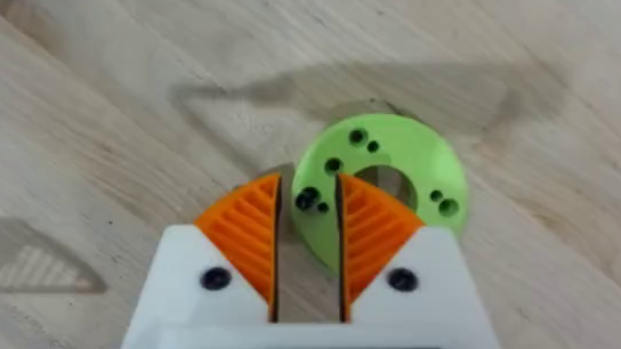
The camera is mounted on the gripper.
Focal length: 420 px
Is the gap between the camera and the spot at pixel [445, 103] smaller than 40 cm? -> Yes
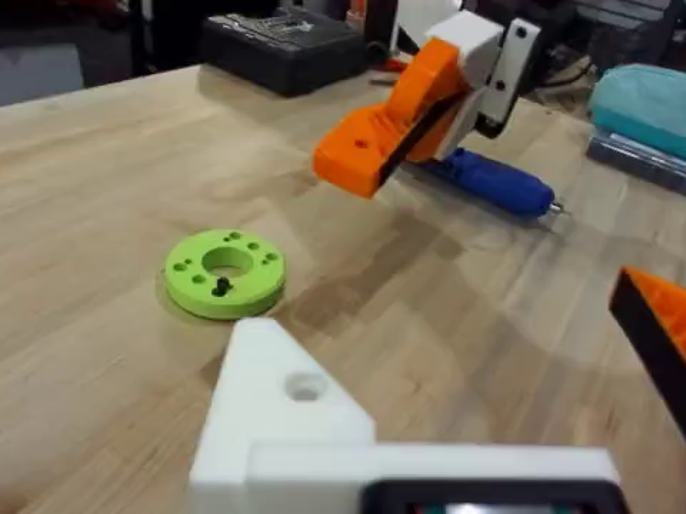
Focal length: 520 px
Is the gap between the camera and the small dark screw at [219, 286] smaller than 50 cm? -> Yes
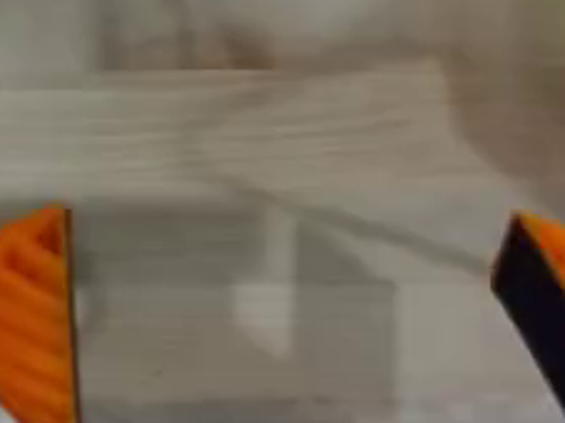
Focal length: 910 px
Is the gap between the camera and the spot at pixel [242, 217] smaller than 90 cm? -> Yes
